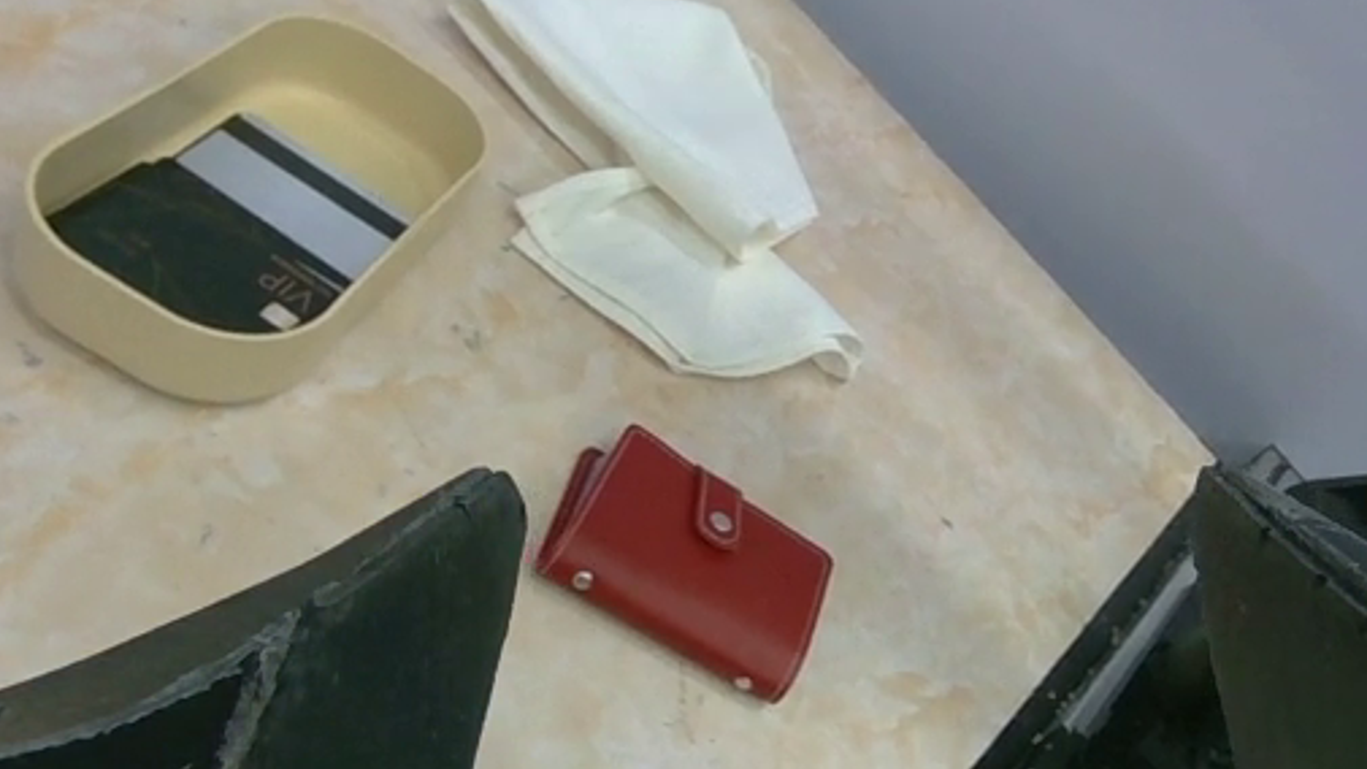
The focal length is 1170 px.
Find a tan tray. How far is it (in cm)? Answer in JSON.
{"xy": [304, 74], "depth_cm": 50.2}
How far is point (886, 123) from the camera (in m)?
0.84
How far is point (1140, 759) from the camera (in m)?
0.53
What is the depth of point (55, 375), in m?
0.37
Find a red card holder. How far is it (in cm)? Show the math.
Location: (661, 548)
Edge pixels: (567, 487), (813, 629)
Size in the image = sqrt((813 - 567)^2 + (629 - 487)^2) = 284 px
Real size ≈ 11.1 cm
Depth = focal length * real size / size in the image = 1170 * 11.1 / 284 = 45.7 cm
